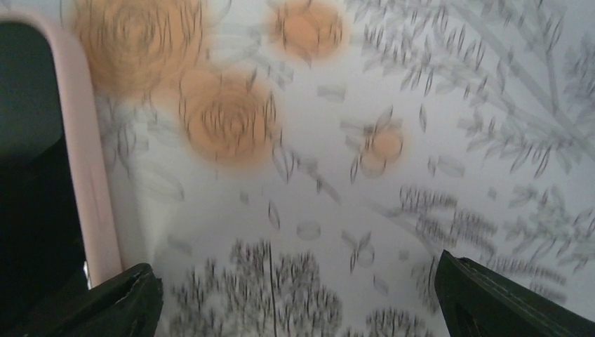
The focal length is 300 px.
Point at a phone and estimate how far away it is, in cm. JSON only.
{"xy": [56, 217], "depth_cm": 9.0}
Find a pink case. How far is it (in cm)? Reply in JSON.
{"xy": [73, 75], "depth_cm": 8.9}
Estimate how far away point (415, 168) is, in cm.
9.8
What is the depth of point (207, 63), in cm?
9.8
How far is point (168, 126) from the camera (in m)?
0.098
